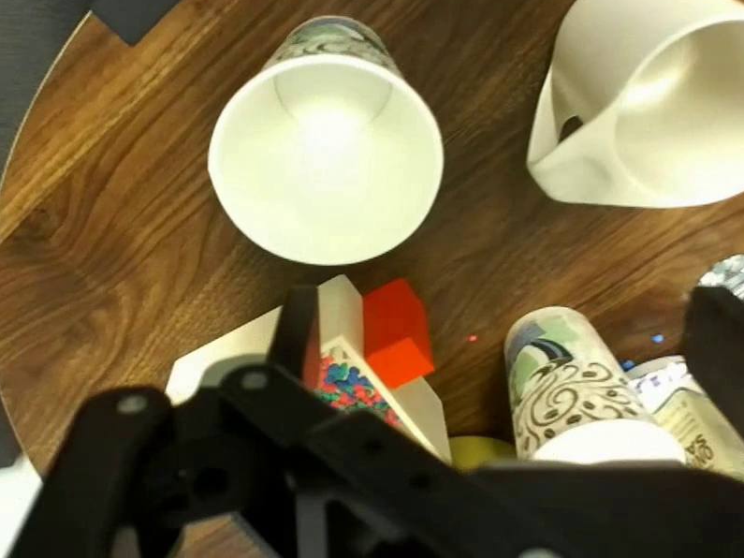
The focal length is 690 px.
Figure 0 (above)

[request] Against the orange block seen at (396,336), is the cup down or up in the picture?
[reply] up
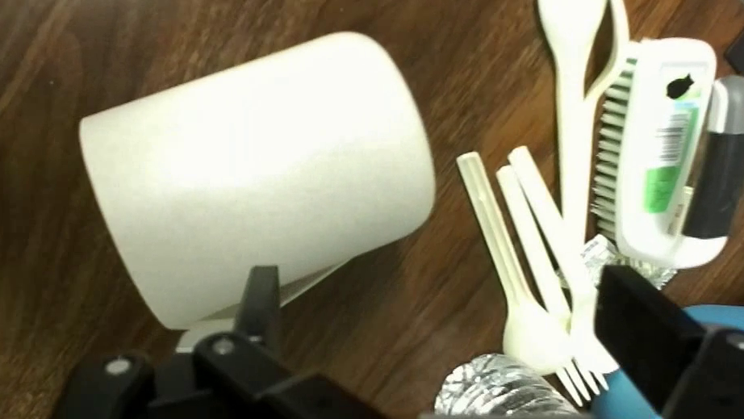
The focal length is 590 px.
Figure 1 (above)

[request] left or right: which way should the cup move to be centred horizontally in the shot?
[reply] right
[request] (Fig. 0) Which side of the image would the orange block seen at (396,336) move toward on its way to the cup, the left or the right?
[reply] right
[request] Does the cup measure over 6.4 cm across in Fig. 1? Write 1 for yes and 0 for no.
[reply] 1
